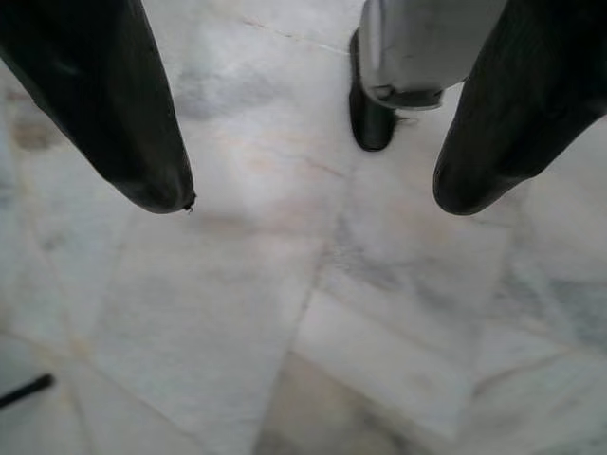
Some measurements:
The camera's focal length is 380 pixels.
camera to point x=328, y=262 distance pls
In centimetres, please.
Answer: The camera is 59.8 cm from point x=328, y=262.
Looking at this photo, what's the depth of point x=313, y=322? In centimetres, please.
Answer: Maybe 60.1 cm.
Which is nearer to us in this shot, point x=426, y=340 or point x=155, y=78?
Answer: Point x=155, y=78 is closer.
At what distance from the camera does point x=226, y=311 appear? In centimetres, please.
Answer: Close to 60.8 cm.
Point x=70, y=213 is how far from the camera? In centimetres, please.
Answer: Roughly 61.2 cm from the viewpoint.
i need the depth for point x=364, y=205
In centimetres, please.
Answer: 59.3 cm or so.
